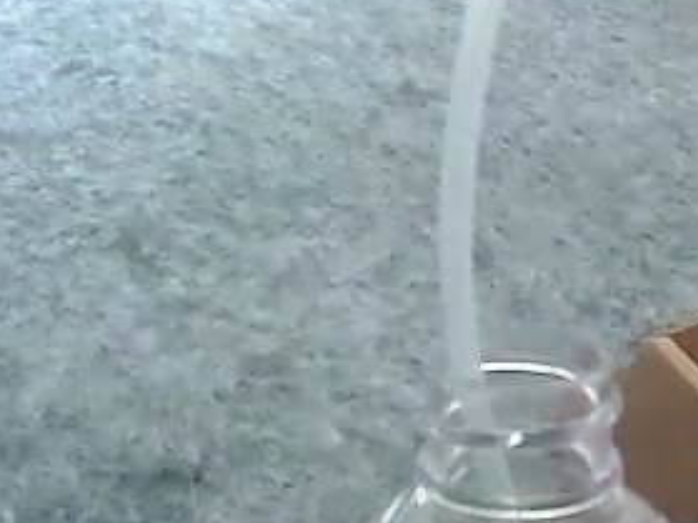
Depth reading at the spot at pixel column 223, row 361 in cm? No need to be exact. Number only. 29
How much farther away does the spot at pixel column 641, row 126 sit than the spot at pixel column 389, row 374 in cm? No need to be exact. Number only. 14
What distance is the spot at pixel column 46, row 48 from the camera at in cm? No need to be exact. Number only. 37
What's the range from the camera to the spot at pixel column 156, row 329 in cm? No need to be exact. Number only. 29
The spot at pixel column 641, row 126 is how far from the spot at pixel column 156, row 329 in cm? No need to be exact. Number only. 23
